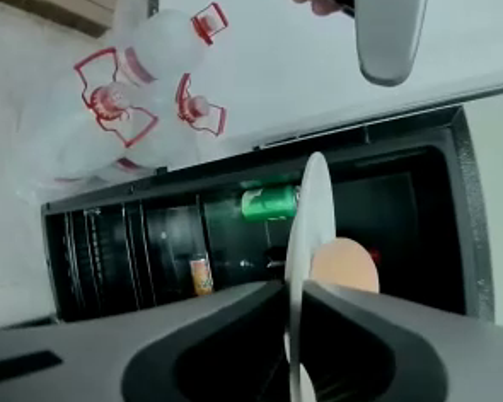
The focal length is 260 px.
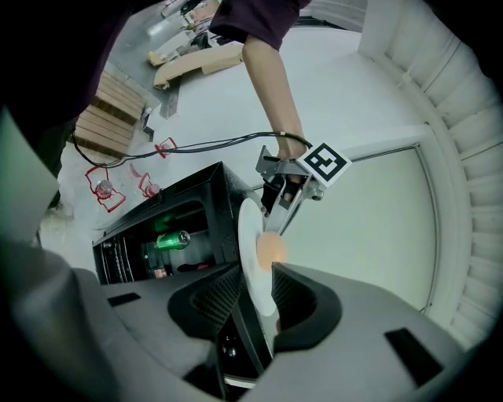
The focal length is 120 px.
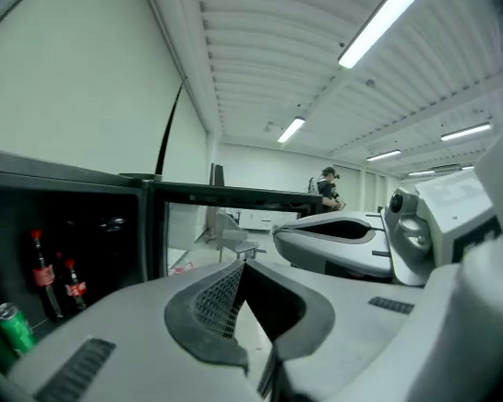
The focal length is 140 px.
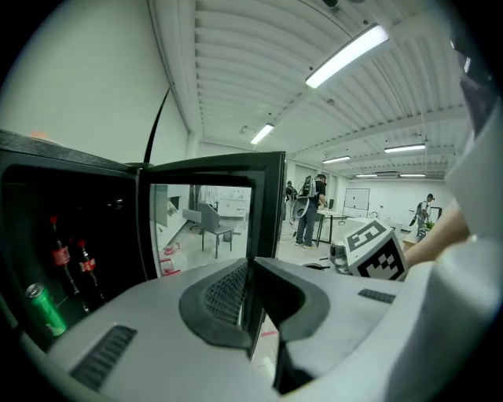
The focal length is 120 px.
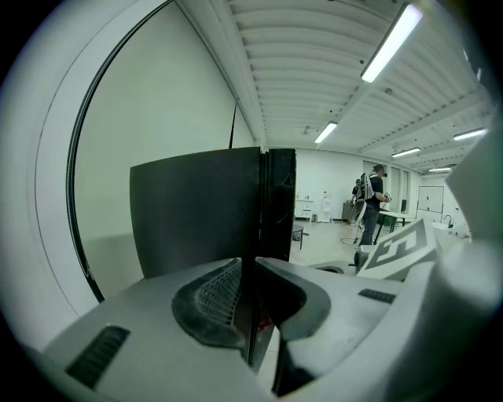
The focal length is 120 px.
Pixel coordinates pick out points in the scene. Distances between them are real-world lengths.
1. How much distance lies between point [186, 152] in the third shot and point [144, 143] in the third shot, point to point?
107 centimeters.
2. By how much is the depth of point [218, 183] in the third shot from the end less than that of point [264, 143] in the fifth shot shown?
64 centimeters.
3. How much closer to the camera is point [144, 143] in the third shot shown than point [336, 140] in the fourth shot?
194 centimeters.
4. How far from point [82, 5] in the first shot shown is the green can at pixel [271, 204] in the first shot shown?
116 centimeters.
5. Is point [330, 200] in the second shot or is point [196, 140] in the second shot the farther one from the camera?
Point [196, 140] in the second shot.
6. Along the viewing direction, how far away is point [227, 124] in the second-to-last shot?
308 centimeters.
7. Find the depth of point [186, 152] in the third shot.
212 centimeters.
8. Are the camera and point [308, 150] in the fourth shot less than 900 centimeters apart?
Yes.
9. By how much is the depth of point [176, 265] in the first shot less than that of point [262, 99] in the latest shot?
118 centimeters.
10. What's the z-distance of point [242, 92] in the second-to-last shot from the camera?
182 centimeters.
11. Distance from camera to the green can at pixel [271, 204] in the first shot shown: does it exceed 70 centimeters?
No.
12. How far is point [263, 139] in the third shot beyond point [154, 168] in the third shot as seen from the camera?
284 centimeters.
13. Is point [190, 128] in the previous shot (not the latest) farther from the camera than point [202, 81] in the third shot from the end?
Yes.
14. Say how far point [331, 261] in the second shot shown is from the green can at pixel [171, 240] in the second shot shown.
91 centimeters.
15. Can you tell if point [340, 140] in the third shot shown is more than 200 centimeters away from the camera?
Yes.
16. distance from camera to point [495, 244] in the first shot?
68 centimeters.
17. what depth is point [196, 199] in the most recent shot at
18 centimeters.
